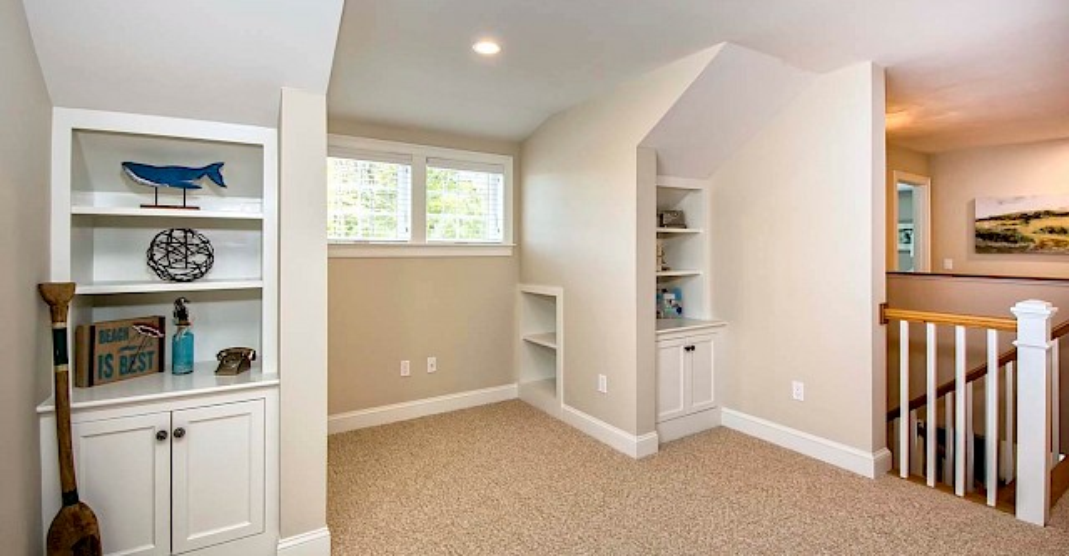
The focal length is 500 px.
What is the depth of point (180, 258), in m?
2.283
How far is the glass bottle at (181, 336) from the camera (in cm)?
217.2
